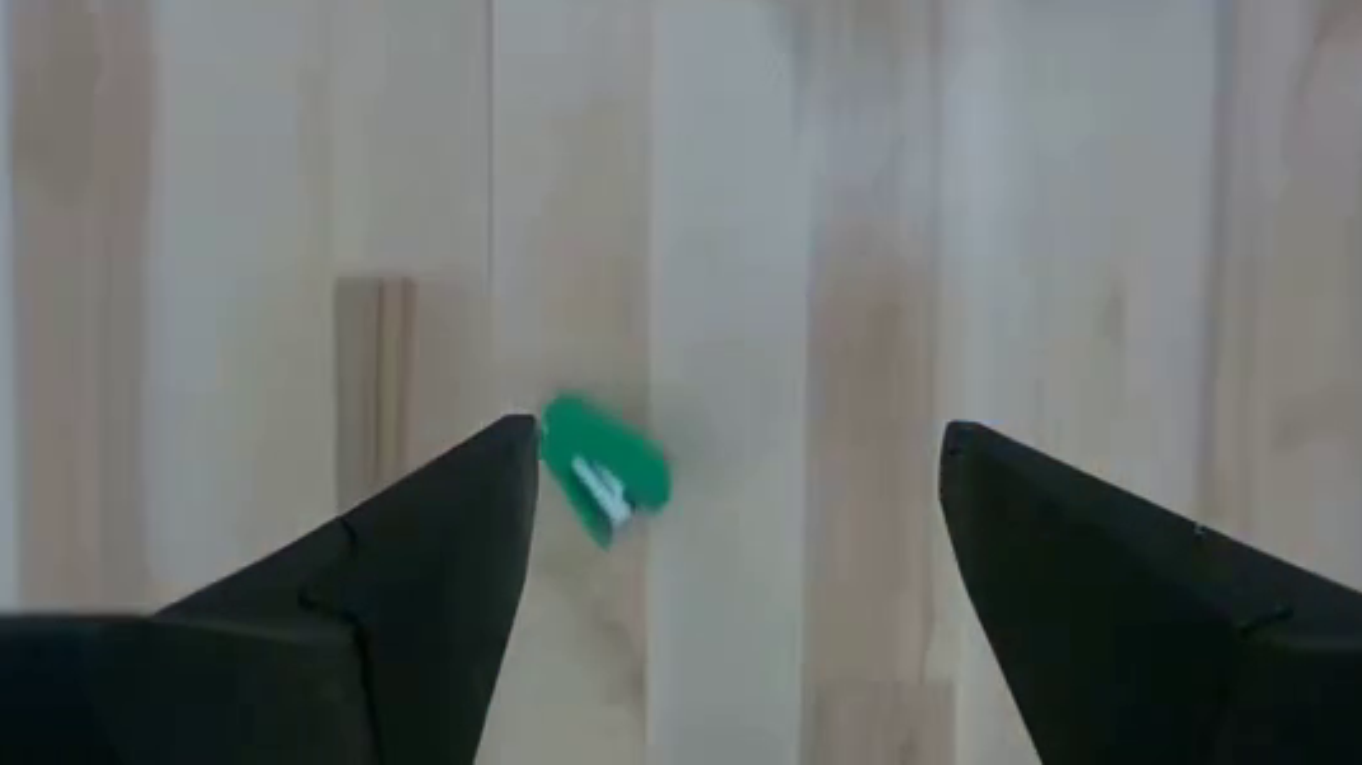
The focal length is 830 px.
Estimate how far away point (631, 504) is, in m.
0.214
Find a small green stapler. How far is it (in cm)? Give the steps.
Location: (608, 468)
Opposite edges: (557, 394), (640, 513)
Apparent size = sqrt((640 - 557)**2 + (513 - 394)**2) = 145 px
True size ~ 3.8 cm
Depth = focal length * true size / apparent size = 830 * 3.8 / 145 = 21.8 cm
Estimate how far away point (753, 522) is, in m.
0.229
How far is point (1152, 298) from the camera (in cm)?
22.8
